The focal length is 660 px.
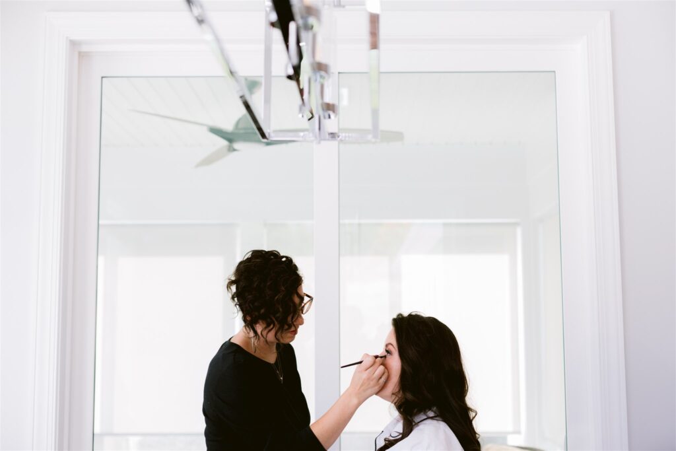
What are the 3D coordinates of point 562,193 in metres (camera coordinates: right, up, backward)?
(0.74, 0.11, -2.17)

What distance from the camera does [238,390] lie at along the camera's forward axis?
5.37 feet

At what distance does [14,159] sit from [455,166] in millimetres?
1405

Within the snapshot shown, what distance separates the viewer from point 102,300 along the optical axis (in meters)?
2.16

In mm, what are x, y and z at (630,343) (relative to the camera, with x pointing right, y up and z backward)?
(911, -368, -2059)

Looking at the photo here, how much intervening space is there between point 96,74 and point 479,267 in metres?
1.41

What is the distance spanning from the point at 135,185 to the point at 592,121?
1.49m

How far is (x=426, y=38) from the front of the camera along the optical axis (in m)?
2.13

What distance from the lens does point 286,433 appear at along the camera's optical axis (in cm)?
164

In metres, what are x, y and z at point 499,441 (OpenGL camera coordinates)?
(0.51, -0.68, -2.09)

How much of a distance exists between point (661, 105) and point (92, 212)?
187cm

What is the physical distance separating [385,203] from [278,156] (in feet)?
1.27

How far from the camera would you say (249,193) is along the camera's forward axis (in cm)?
215

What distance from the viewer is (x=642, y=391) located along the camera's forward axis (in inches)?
80.5

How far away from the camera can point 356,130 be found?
2178 mm

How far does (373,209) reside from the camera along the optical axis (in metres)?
2.15

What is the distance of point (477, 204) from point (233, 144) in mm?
823

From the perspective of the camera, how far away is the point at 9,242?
2062 millimetres
